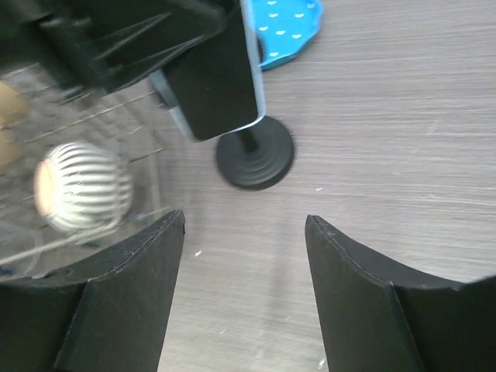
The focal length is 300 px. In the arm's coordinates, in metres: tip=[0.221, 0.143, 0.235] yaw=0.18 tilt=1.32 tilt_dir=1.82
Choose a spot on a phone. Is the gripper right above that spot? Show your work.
Phone: at (212, 85)
Spot straight below the gripper: (296, 282)
Offset right in the picture ~ -0.035 m
Offset up in the picture ~ 0.123 m
Picture right, in the arm's axes = (cos(yaw), sin(yaw)) = (cos(0.18), sin(0.18)) = (0.984, 0.179)
Picture up, in the arm's axes = (-sin(yaw), cos(yaw)) = (-0.179, 0.984)
Move = offset right * picture right + offset up * picture up = -0.035 * (0.984, 0.179) + 0.123 * (-0.179, 0.984) = (-0.056, 0.115) m
Goal = tip + move = (0.221, 0.143) + (-0.056, 0.115) = (0.165, 0.258) m
Length of the move = sqrt((-0.056)**2 + 0.115**2) = 0.128 m
Lined up (within 0.02 m)? 0.128 >= 0.02, so no
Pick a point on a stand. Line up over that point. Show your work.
Stand: at (256, 155)
Spot straight below the gripper: (296, 282)
Offset right in the picture ~ -0.041 m
Offset up in the picture ~ 0.160 m
Picture right, in the arm's axes = (cos(yaw), sin(yaw)) = (cos(0.18), sin(0.18)) = (0.984, 0.179)
Picture up, in the arm's axes = (-sin(yaw), cos(yaw)) = (-0.179, 0.984)
Move = offset right * picture right + offset up * picture up = -0.041 * (0.984, 0.179) + 0.160 * (-0.179, 0.984) = (-0.069, 0.150) m
Goal = tip + move = (0.221, 0.143) + (-0.069, 0.150) = (0.152, 0.293) m
Length of the move = sqrt((-0.069)**2 + 0.150**2) = 0.165 m
Lined up already (within 0.02 m)? 0.165 >= 0.02, so no
